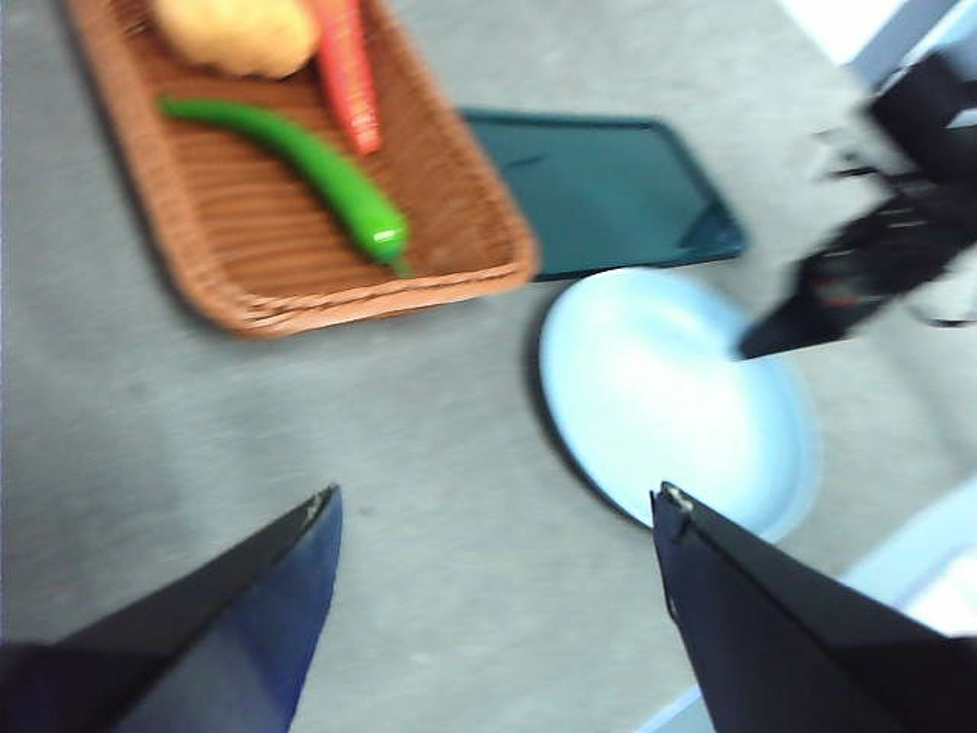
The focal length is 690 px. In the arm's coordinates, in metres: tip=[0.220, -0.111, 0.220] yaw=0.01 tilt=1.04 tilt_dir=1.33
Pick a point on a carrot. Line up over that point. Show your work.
Carrot: pixel (353, 86)
Going straight down, the gripper lands at: (305, 708)
Gap right in the image ≈ -0.033 m (as if seen from straight overhead; perspective puts the point's pixel right of the landing spot)
Gap up in the image ≈ 0.353 m
Image right, in the arm's axes = (cos(yaw), sin(yaw)) = (cos(0.01), sin(0.01)) = (1.000, 0.010)
Image up, in the arm's axes = (-sin(yaw), cos(yaw)) = (-0.010, 1.000)
Move = gap right · image right + gap up · image up = -0.033 · (1.000, 0.010) + 0.353 · (-0.010, 1.000) = (-0.037, 0.353) m
New position = tip + move = (0.220, -0.111) + (-0.037, 0.353) = (0.183, 0.242) m
Distance to move = √((-0.037)² + 0.353²) = 0.355 m
Lined up to begin with (within 0.02 m)? 0.355 ≥ 0.02, so no
